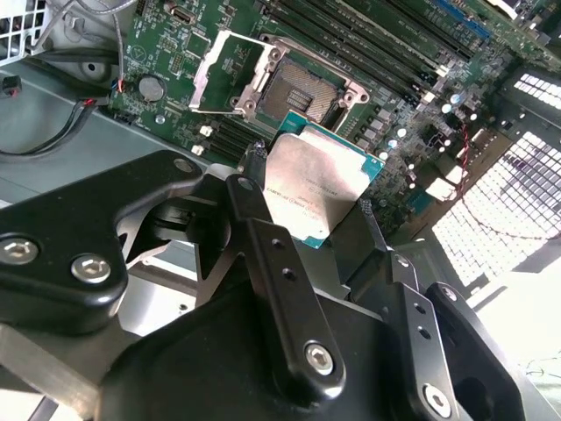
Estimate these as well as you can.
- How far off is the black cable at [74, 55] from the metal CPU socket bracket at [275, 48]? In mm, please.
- ~171 mm
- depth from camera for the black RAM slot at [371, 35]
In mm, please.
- ~265 mm
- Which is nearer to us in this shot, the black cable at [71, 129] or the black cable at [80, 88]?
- the black cable at [71, 129]
